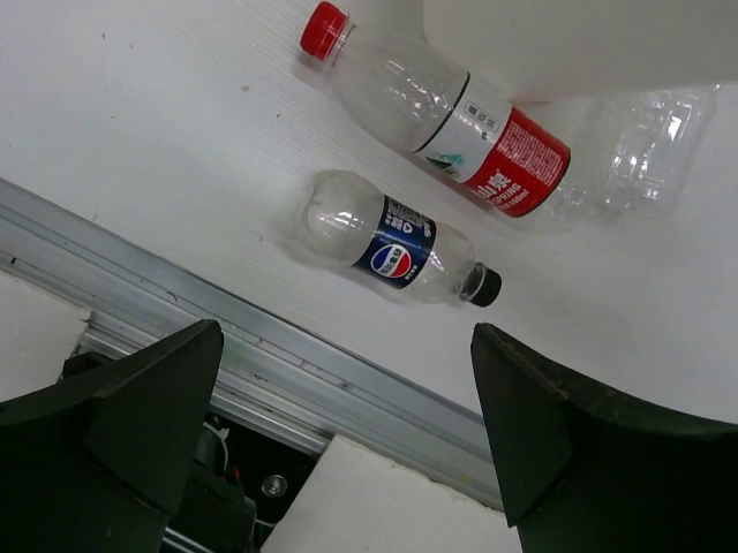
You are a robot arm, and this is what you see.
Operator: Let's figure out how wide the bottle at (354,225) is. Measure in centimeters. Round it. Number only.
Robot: 5
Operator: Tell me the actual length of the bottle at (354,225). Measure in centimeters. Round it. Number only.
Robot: 16
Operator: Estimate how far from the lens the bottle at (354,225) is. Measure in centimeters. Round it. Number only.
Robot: 29
